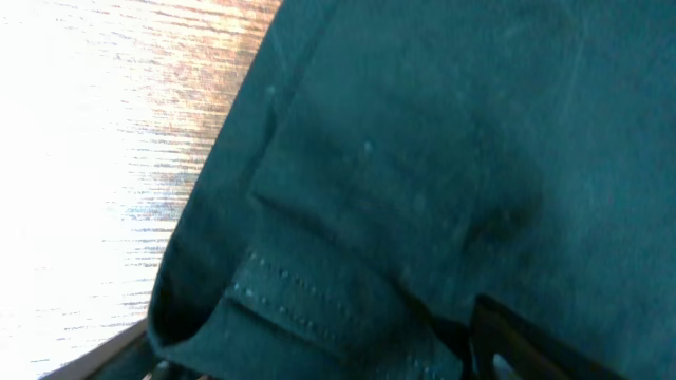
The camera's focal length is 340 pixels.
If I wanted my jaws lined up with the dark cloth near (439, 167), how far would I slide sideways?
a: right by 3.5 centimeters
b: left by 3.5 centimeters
a
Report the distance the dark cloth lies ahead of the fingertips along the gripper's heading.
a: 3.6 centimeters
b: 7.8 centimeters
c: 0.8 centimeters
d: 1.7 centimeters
a
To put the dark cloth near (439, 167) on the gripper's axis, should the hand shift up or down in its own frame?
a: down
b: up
b
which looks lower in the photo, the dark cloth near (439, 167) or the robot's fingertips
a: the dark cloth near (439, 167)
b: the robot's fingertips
b
